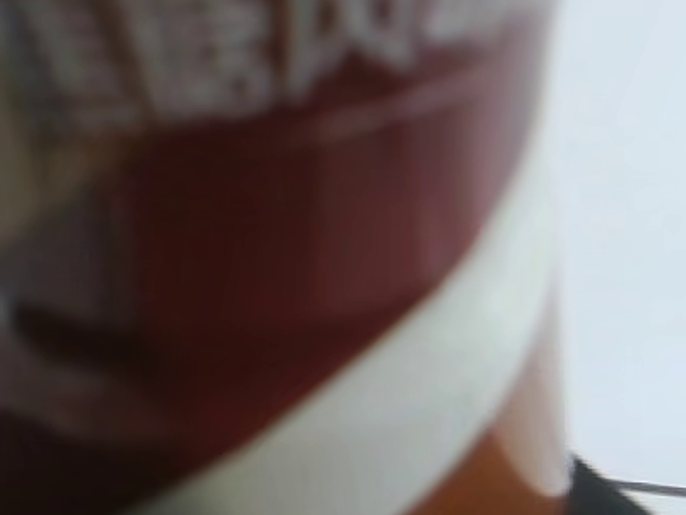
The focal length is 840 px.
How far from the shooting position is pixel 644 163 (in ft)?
1.471

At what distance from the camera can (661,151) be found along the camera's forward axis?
0.445 meters

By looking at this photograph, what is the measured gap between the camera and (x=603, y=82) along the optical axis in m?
0.444

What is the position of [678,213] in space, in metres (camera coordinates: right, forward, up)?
(0.170, 0.449, 0.022)

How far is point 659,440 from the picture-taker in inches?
18.83

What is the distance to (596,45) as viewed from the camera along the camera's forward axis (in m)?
0.442

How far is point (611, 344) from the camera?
0.466m

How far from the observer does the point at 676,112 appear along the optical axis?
0.441 meters

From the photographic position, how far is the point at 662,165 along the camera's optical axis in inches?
17.57

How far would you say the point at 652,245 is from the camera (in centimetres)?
45.5
